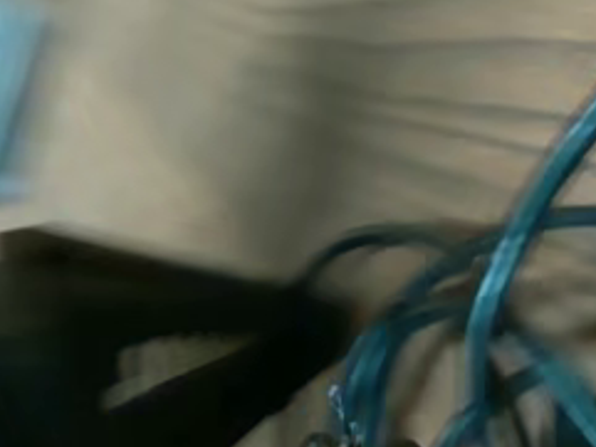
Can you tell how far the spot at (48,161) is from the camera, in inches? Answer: 17.4 in
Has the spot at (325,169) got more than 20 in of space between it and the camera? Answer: no
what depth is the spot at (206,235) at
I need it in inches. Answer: 11.0 in
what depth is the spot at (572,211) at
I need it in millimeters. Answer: 148 mm
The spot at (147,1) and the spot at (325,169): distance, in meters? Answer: 0.151 m
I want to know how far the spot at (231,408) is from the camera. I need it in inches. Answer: 7.8 in
